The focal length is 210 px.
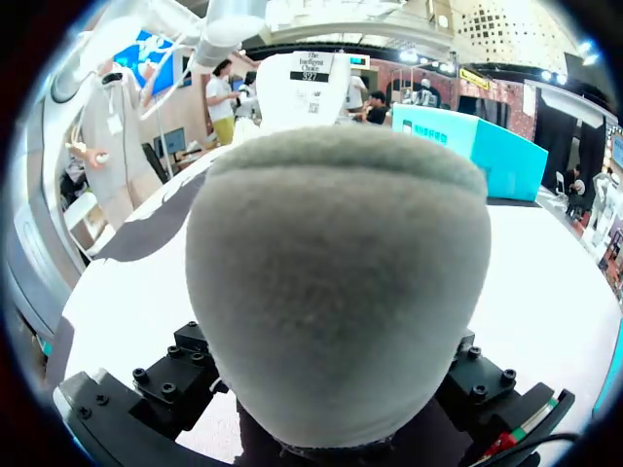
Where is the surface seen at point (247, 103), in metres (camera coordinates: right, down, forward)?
(-1.030, -1.807, 2.156)

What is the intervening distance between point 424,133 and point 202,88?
455.2 cm

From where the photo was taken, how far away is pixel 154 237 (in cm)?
21.6

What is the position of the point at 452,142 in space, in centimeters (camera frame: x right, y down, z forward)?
(23.1, -17.6, 29.1)

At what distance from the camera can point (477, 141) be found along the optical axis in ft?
0.758

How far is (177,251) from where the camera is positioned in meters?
0.192

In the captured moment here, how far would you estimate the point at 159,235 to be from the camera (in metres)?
0.219

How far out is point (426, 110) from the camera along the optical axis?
34.1cm

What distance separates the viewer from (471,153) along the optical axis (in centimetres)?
24.7

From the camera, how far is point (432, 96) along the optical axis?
3145 millimetres

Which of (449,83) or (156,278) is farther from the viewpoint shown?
(449,83)

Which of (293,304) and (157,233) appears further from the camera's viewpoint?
(157,233)

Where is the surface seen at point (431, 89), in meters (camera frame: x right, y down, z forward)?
(2.350, -3.317, 3.163)

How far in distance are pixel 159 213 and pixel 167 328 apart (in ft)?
0.850

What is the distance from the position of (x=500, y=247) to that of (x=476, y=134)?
17.9 centimetres

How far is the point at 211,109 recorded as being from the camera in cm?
184.0

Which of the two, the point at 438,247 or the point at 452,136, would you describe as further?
the point at 452,136

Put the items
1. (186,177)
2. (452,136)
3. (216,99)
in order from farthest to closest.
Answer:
(216,99) > (186,177) > (452,136)

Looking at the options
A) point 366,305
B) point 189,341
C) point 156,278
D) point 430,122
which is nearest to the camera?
point 366,305

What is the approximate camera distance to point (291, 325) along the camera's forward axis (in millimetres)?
36

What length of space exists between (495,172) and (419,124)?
0.214 metres

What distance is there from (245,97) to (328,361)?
298.2cm

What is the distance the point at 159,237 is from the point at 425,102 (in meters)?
4.711
